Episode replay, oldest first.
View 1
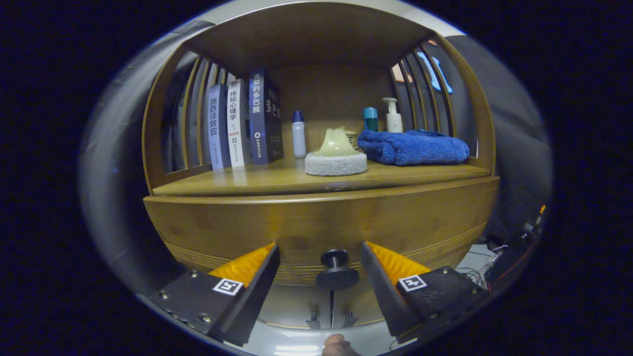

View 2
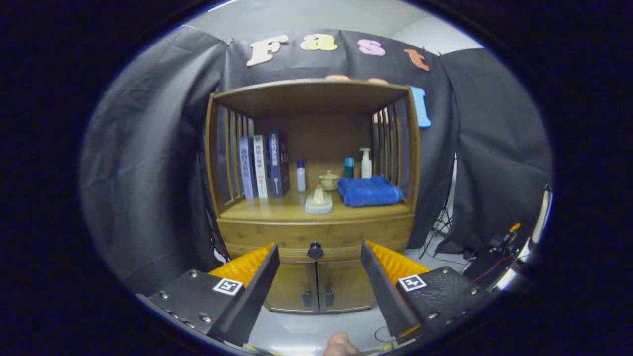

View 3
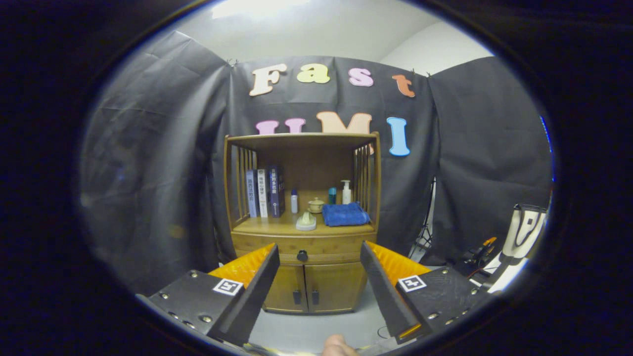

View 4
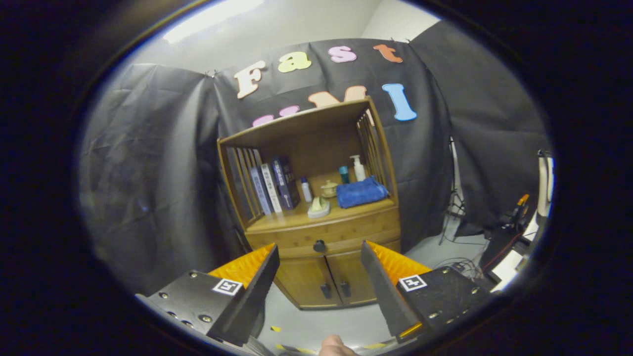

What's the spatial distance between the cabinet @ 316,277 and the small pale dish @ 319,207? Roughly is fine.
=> 32 centimeters
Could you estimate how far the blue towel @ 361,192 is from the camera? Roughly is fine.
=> 56 centimeters
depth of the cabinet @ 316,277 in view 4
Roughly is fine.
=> 54 centimeters
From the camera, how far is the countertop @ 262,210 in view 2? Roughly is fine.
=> 44 centimeters
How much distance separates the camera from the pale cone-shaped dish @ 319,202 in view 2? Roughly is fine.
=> 41 centimeters
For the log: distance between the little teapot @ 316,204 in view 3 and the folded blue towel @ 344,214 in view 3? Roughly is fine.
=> 21 centimeters
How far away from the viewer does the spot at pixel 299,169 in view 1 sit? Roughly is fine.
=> 22 centimeters
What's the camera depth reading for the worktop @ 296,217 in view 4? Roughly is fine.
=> 60 centimeters
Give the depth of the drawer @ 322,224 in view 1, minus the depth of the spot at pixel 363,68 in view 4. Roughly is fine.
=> -68 centimeters
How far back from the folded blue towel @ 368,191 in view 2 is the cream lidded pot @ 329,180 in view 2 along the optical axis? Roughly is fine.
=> 17 centimeters
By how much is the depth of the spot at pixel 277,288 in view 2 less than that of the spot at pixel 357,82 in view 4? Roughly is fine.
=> 41 centimeters
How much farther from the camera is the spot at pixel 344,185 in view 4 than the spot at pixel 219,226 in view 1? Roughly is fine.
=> 61 centimeters
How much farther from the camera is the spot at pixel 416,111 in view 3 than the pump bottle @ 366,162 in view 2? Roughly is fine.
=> 33 centimeters
